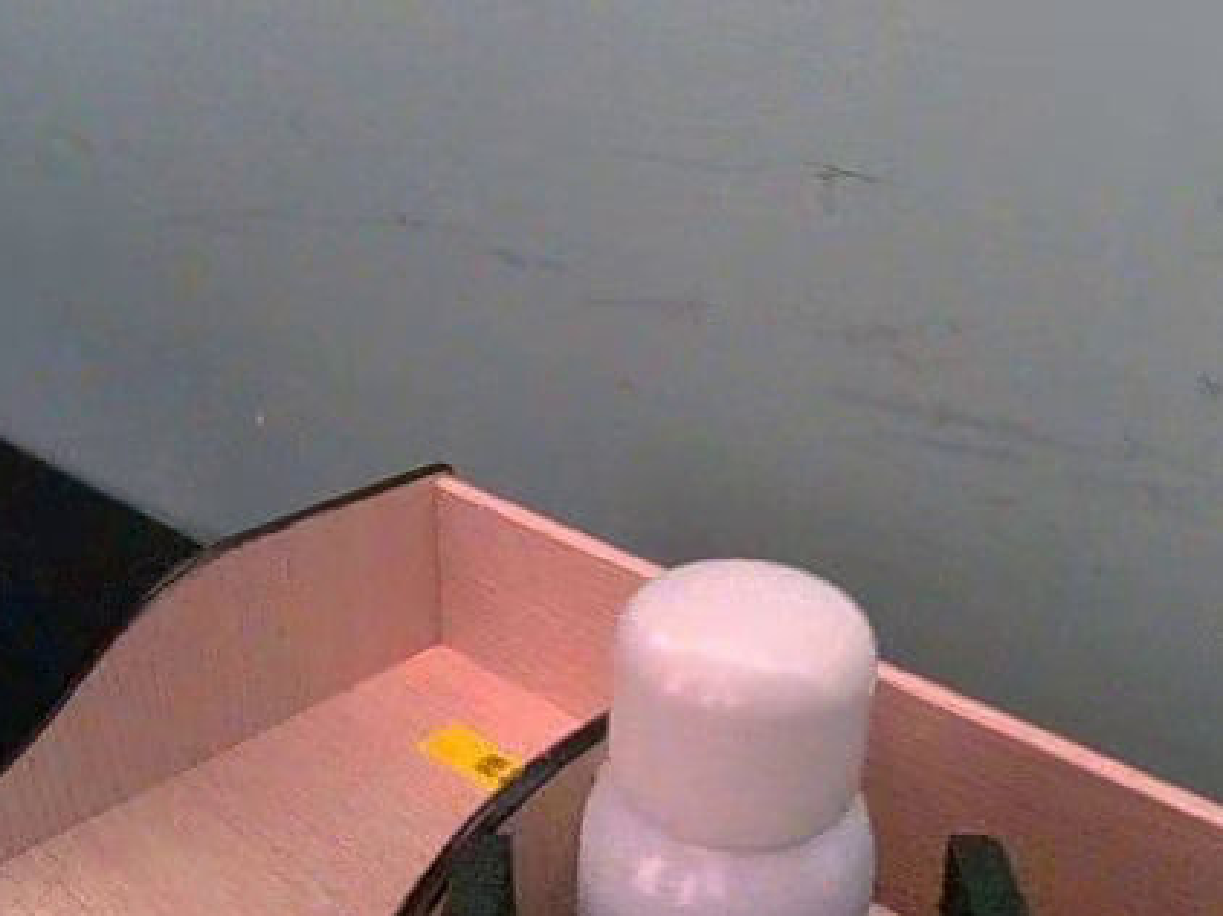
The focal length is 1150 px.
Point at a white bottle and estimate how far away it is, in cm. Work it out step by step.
Location: (725, 856)
Edges: (578, 839), (874, 843)
Apparent size = √((874 - 578)² + (843 - 839)²) = 296 px
Physical size ≈ 4.2 cm
Depth = focal length × physical size / apparent size = 1150 × 4.2 / 296 = 16.3 cm
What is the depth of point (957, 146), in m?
0.283
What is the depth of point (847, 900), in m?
0.155
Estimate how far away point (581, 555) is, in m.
0.287
